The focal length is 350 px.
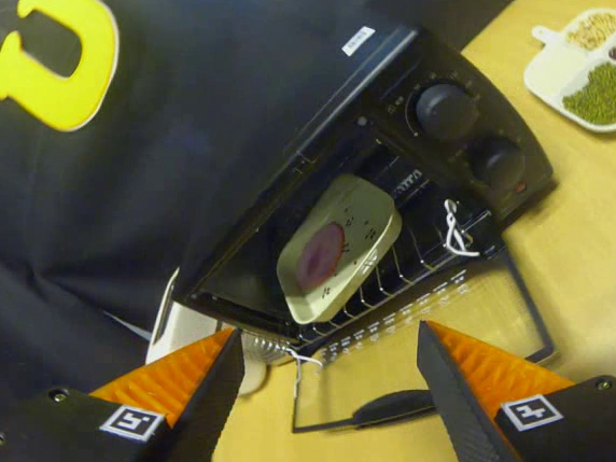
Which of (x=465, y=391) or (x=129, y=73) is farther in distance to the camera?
(x=129, y=73)

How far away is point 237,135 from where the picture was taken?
19.06 inches

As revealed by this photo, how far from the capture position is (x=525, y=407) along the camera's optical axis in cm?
6.6

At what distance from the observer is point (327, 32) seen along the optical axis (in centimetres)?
37.1

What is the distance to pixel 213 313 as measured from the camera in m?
0.30

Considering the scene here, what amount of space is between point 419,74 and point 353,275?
17.3 centimetres

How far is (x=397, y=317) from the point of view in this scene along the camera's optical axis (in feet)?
0.99

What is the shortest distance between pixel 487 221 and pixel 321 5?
35.1cm

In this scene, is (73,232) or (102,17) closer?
(102,17)

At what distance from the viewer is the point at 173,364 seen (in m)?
0.11

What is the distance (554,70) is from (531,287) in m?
0.23

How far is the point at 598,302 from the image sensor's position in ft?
0.51

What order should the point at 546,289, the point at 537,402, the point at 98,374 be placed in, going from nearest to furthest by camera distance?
the point at 537,402, the point at 546,289, the point at 98,374

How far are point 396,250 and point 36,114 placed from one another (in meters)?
0.62

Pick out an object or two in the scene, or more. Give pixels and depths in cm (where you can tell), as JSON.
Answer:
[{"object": "pale plate", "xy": [340, 247], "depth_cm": 28.8}, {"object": "wire rack", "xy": [416, 279]}]

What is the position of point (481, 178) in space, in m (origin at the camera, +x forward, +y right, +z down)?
(0.200, 0.112, -0.036)

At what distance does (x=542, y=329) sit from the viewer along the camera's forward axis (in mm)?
181

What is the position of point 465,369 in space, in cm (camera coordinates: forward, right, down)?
(9.8, 5.1, 5.5)
